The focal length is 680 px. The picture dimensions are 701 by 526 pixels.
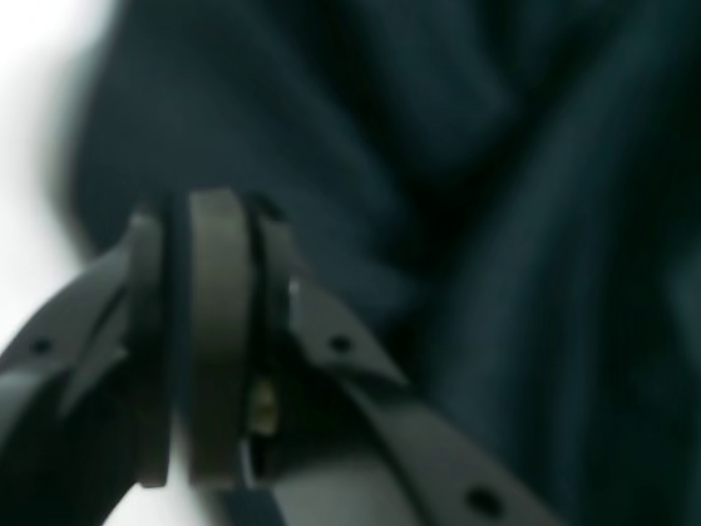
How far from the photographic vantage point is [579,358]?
0.222 meters

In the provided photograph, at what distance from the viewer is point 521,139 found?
22.5 centimetres

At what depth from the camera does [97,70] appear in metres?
0.187

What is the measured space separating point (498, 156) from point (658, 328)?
71mm

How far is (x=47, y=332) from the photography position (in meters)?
0.084

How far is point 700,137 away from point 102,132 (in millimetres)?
191

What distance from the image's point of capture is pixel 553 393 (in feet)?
0.715

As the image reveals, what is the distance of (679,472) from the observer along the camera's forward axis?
224 millimetres

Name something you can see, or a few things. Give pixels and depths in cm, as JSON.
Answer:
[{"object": "T-shirt", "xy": [579, 133], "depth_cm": 23.1}]

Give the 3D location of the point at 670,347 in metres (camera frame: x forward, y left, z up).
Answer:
(0.229, -0.093, -0.026)

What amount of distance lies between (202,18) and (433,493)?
17.2 cm

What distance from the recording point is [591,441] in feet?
0.720

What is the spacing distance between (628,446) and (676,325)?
0.129 feet

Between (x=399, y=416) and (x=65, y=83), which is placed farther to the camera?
(x=65, y=83)

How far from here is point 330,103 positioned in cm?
21.0

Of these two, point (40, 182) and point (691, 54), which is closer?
point (40, 182)

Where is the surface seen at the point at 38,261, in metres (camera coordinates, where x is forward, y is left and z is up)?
(0.175, 0.086, 0.000)

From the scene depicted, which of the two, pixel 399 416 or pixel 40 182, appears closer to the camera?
pixel 399 416
